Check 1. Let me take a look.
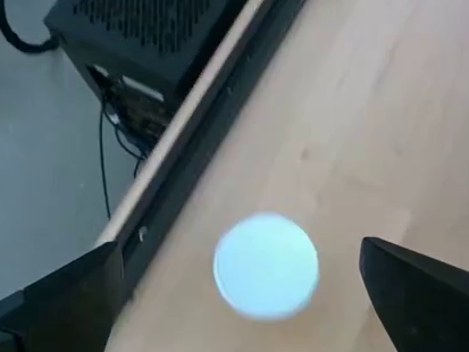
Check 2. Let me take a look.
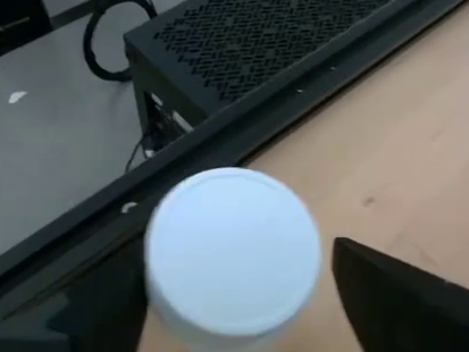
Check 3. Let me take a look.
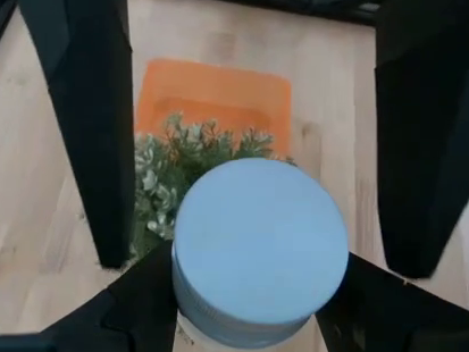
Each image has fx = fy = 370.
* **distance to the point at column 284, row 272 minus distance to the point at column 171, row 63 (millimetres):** -465
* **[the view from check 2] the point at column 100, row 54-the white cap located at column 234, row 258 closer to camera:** white cap located at column 234, row 258
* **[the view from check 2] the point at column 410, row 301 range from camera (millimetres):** 73
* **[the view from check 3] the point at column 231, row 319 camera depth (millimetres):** 63
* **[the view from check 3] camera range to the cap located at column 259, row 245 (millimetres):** 68
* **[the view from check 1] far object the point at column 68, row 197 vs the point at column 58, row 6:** point at column 68, row 197
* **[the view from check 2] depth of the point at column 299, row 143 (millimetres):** 170
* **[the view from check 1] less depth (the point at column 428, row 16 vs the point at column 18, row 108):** point at column 428, row 16
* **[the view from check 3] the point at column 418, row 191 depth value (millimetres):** 75
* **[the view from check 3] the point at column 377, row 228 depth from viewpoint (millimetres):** 483
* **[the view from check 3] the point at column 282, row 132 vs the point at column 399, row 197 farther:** point at column 282, row 132
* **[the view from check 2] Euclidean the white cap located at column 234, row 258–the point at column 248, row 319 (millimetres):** 12
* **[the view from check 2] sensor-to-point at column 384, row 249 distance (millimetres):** 151
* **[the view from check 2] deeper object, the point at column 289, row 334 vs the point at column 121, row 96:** point at column 121, row 96
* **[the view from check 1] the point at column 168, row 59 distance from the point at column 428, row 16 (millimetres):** 358
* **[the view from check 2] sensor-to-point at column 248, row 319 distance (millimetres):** 69
